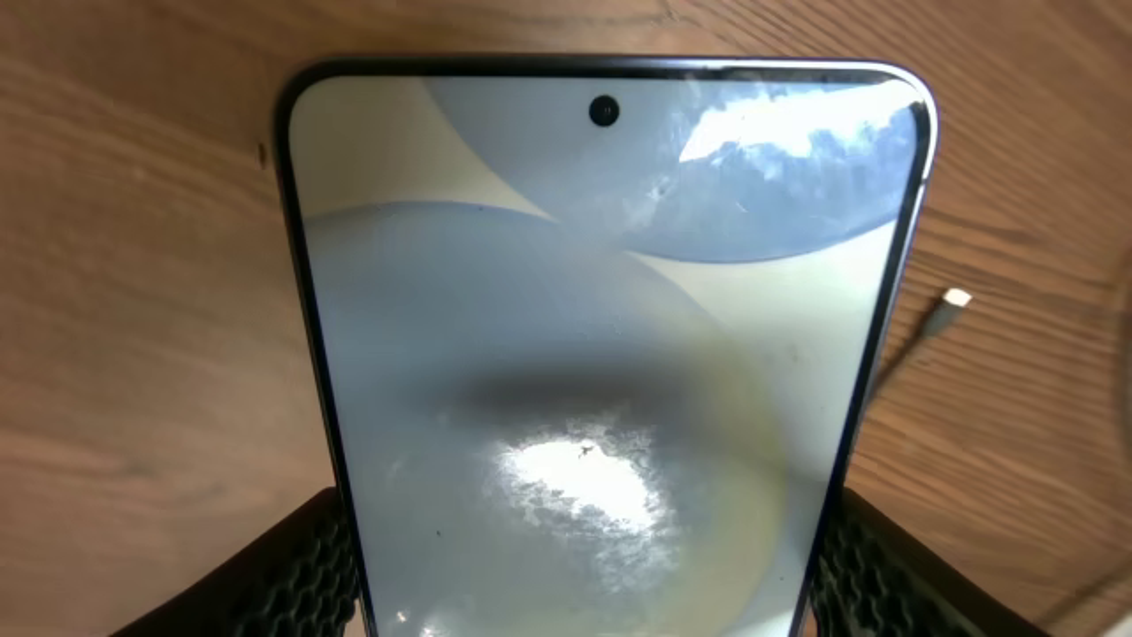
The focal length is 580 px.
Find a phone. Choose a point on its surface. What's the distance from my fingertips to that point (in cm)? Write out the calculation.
Where the fingertips would meet: pixel (561, 523), depth ≈ 9.5 cm
Phone: pixel (598, 230), depth ≈ 6.9 cm
Ahead = object depth − fingertip depth = 6.9 − 9.5 = -2.6 cm
Right of the fingertips ≈ 0.5 cm
Down from the fingertips ≈ -4.4 cm
Distance = √(ahead² + right² + down²) = √((-2.6)² + 0.5² + (-4.4)²) = 5.1 cm
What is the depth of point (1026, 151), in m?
0.28
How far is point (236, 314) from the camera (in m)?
0.26
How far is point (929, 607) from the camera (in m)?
0.07
